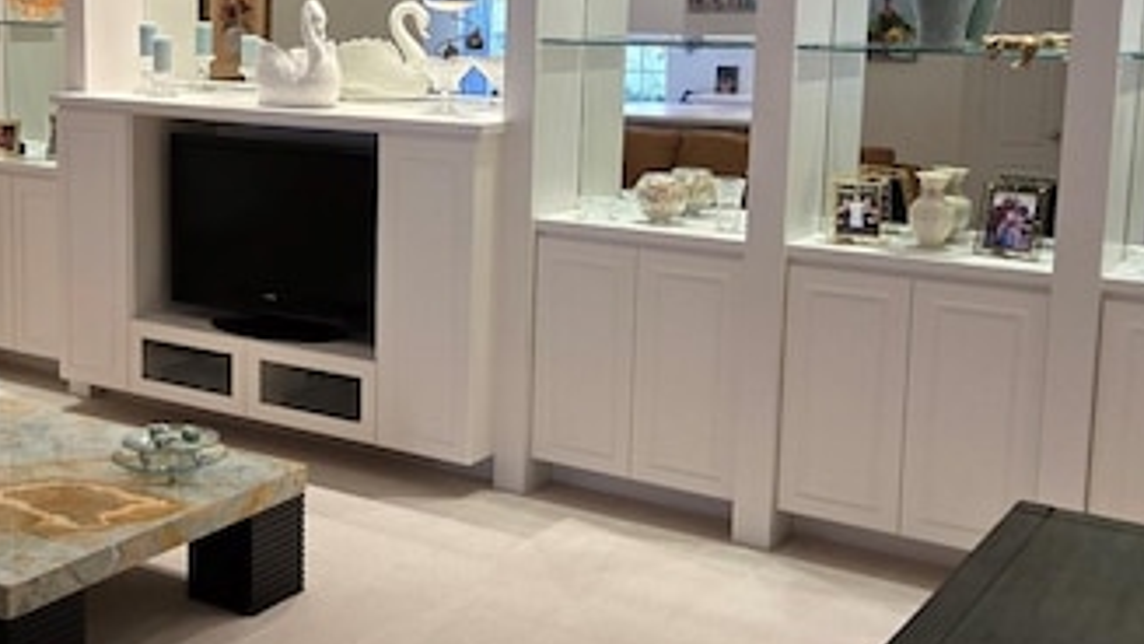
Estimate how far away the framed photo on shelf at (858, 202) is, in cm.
409.8
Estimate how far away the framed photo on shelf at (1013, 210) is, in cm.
389.1
